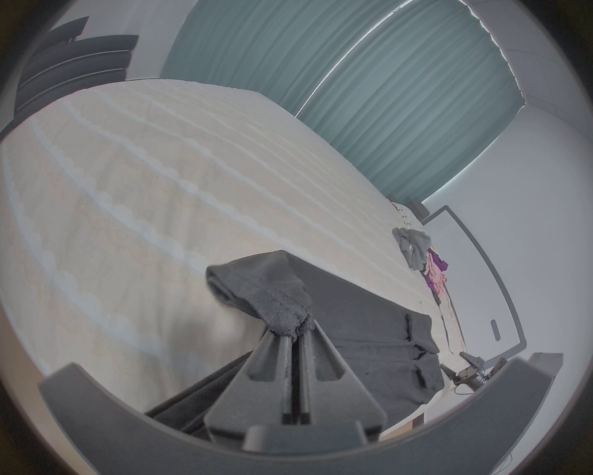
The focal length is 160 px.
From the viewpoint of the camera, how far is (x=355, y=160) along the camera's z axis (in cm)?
144.7

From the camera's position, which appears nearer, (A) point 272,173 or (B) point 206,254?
(B) point 206,254

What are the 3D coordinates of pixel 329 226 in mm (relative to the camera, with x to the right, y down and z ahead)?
(64, -23, 307)

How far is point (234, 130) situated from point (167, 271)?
1.096ft

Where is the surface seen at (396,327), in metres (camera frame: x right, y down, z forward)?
(0.193, 0.171, 0.252)

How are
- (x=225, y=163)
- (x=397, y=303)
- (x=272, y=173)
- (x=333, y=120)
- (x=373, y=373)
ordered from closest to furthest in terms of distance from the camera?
(x=373, y=373) < (x=225, y=163) < (x=272, y=173) < (x=397, y=303) < (x=333, y=120)

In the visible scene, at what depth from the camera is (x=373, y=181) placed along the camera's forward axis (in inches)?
61.87

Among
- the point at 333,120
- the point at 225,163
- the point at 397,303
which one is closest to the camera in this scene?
the point at 225,163

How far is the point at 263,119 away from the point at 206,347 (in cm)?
64.7

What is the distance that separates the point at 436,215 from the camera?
1.326 metres

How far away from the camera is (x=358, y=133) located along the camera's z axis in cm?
126.2

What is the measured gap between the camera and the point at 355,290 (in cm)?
23.1

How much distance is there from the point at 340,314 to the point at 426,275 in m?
0.778

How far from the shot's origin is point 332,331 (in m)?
0.168

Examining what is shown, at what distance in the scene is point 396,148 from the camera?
1281mm

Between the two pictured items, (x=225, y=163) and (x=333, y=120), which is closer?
(x=225, y=163)

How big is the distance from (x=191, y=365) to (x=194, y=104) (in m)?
0.482

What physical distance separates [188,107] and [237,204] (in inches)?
11.84

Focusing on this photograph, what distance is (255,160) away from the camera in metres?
0.279

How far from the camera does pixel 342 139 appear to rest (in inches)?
52.46

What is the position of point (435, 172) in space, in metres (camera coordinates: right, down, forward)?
(1.531, -0.724, 1.332)

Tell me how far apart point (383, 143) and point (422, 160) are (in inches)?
19.15

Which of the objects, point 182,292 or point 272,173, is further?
point 272,173
